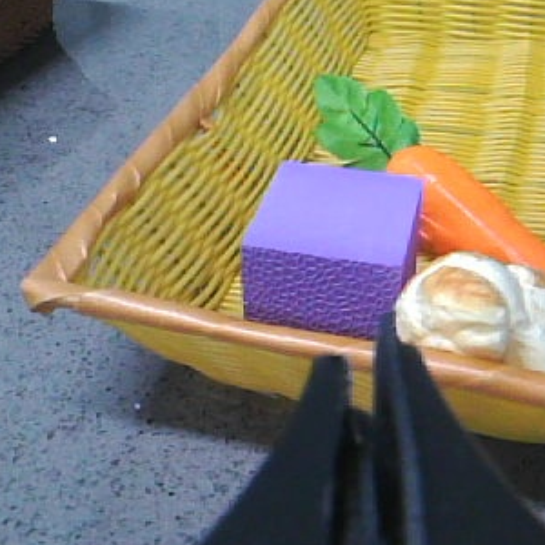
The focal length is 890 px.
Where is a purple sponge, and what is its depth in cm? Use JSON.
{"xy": [331, 237], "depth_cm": 32.4}
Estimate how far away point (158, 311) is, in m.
0.293
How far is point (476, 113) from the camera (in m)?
0.535
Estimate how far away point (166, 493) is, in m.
0.315
